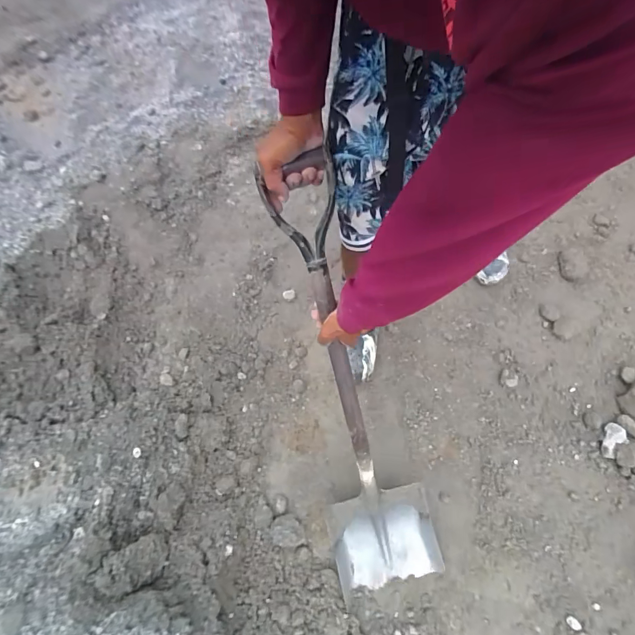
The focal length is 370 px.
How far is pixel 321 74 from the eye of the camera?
0.476 metres

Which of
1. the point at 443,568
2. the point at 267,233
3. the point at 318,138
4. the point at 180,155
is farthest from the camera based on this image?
the point at 180,155

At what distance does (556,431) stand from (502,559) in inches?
13.44

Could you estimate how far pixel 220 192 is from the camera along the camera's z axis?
141.9cm

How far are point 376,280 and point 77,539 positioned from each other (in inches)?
34.38

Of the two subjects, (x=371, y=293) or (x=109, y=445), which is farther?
(x=109, y=445)

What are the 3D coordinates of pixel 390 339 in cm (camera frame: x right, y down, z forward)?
(21.7, 6.4, 109.8)

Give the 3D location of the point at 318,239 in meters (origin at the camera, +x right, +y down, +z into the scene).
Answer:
(0.001, -0.123, 0.587)

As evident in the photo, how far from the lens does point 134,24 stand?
6.634 ft

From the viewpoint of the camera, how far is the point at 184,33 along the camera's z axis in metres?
1.913

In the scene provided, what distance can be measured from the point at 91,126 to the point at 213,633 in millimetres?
1917

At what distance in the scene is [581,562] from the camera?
33.50 inches

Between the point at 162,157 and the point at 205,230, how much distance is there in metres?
0.427

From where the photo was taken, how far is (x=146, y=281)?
1250mm

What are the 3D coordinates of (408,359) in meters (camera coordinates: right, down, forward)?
(0.262, 0.122, 1.072)

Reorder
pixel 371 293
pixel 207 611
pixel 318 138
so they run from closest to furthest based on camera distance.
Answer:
pixel 371 293
pixel 318 138
pixel 207 611

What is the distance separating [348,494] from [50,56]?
8.424 ft

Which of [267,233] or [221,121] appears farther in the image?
[221,121]

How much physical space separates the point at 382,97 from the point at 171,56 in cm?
186.4

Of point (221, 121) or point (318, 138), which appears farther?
point (221, 121)

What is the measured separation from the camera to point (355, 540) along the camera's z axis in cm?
85.4

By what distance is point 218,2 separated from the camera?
1985 mm

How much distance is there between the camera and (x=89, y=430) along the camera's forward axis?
3.142 feet
